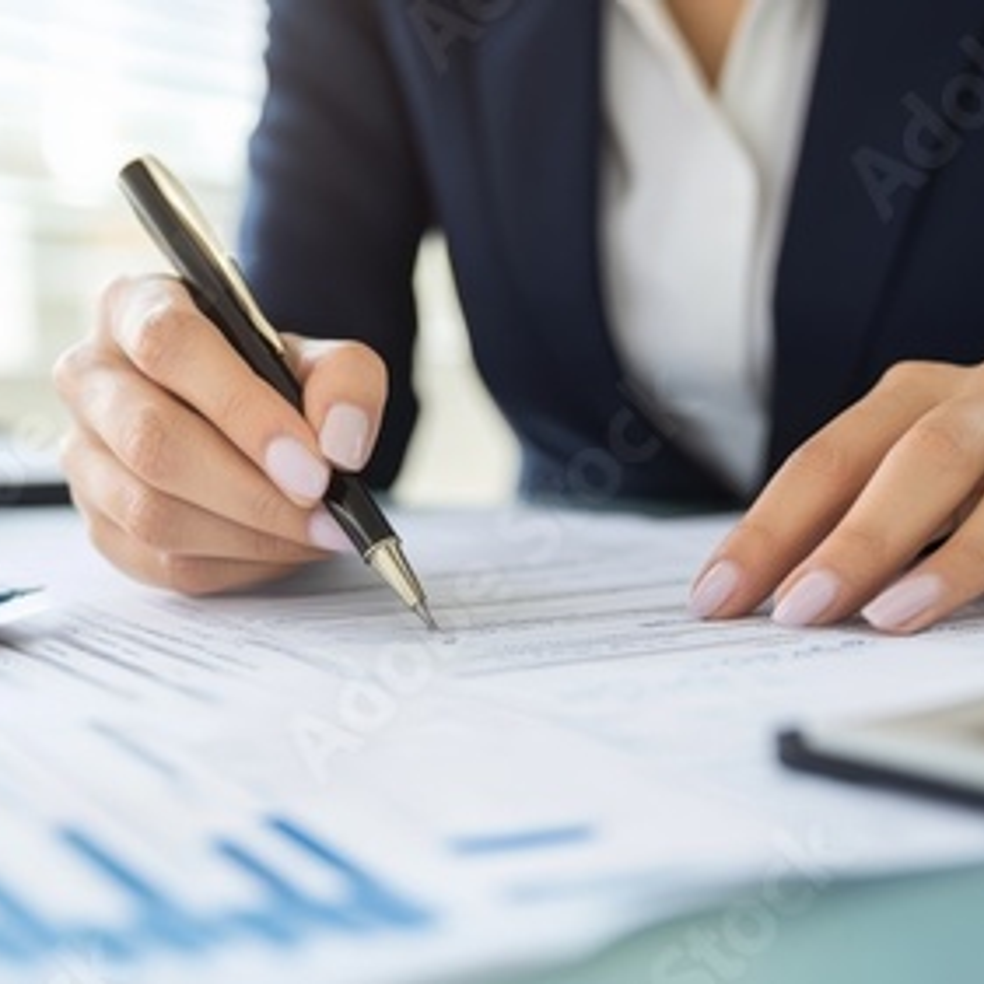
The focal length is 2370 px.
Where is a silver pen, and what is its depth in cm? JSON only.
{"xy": [260, 355], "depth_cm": 55.6}
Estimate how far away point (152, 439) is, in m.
0.56
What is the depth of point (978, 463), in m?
0.52
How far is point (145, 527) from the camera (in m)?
0.56
